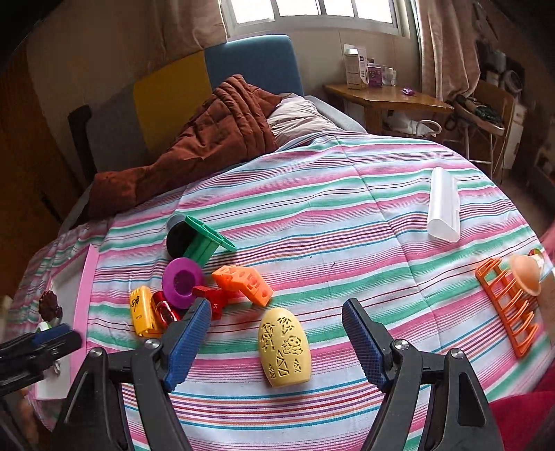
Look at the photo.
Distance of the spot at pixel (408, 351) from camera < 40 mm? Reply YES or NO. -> NO
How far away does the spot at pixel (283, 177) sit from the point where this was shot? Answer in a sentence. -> Judging by eye, the spot at pixel (283, 177) is 354 mm from the camera.
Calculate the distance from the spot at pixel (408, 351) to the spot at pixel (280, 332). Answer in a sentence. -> The real-world distance between the spot at pixel (408, 351) and the spot at pixel (280, 332) is approximately 117 mm.
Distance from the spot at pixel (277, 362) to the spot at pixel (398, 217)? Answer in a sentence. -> Taking depth into account, the spot at pixel (398, 217) and the spot at pixel (277, 362) are 234 mm apart.
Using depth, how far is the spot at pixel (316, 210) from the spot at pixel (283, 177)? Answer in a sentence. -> The real-world distance between the spot at pixel (316, 210) and the spot at pixel (283, 177) is approximately 103 mm.
